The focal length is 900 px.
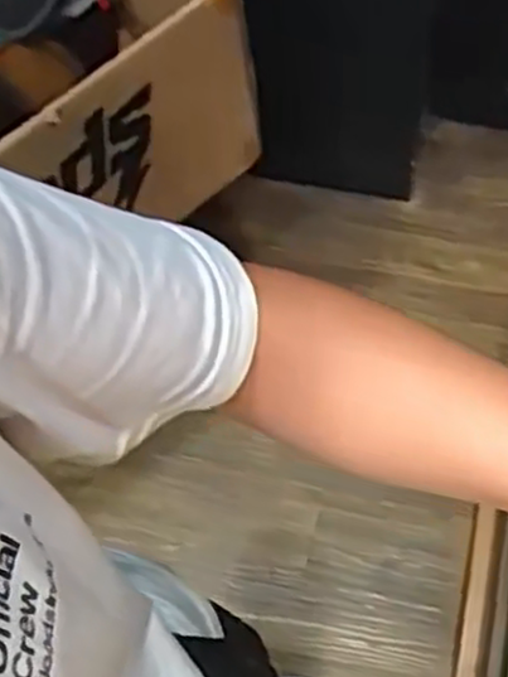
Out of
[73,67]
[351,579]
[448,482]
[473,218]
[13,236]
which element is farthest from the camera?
[473,218]

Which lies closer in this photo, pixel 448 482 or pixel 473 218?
pixel 448 482

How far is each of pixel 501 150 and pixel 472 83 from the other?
0.149 metres

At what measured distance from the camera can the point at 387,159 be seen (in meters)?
1.680

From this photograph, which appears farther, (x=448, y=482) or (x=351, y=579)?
(x=351, y=579)

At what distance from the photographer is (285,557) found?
1515mm

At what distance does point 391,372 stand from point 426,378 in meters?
0.017

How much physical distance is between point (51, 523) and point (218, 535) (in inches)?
47.67

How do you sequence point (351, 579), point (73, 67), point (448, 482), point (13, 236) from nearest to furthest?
1. point (13, 236)
2. point (448, 482)
3. point (73, 67)
4. point (351, 579)

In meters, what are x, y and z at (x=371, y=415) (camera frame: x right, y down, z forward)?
(0.054, 0.035, 0.410)

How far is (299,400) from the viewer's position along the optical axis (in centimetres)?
42.3

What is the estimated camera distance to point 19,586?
0.308m

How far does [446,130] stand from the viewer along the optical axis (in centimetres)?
172.3

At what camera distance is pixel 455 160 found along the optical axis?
1724 mm

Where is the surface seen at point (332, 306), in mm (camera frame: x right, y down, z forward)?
(37, -15, 424)

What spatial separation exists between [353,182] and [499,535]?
719 millimetres

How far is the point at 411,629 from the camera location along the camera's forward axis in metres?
1.445

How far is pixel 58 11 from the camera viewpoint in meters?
1.151

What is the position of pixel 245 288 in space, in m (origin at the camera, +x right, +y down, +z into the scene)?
(-0.004, -0.023, 0.417)

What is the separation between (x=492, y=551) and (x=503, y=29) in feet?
2.820

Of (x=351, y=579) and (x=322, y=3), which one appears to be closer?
(x=351, y=579)

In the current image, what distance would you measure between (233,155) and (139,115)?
216 millimetres

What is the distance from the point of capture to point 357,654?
1443mm
